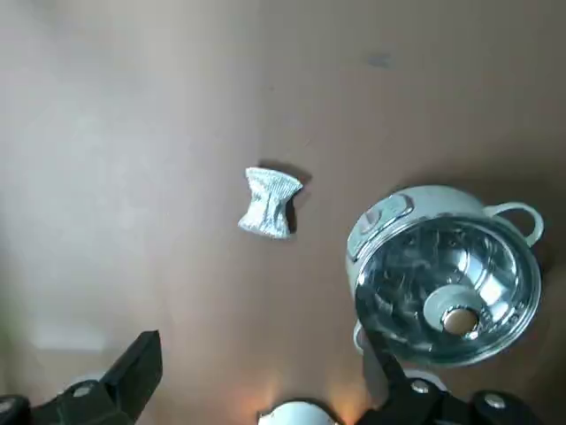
Can you tell how far the surface at column 202, row 297 is from the camera? Use a full sentence.
=> The depth of the surface at column 202, row 297 is 67.2 centimetres.
I'm trying to tell which is farther from the camera, the surface at column 109, row 407 or the surface at column 419, row 39. Use a full sentence.
=> From the camera's viewpoint, the farther of the surface at column 109, row 407 and the surface at column 419, row 39 is the surface at column 419, row 39.
Judging from the image, how far is the surface at column 109, row 407 from the surface at column 419, row 39? Use a full sentence.
=> The distance of the surface at column 109, row 407 from the surface at column 419, row 39 is about 54.6 centimetres.
